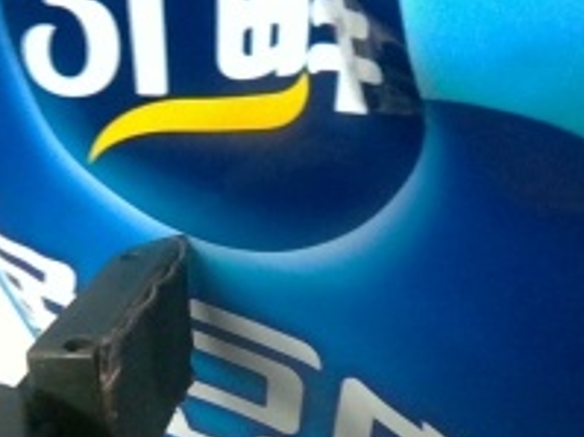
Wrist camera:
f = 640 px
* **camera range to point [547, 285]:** 6 cm
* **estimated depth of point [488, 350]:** 8 cm
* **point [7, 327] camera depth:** 22 cm
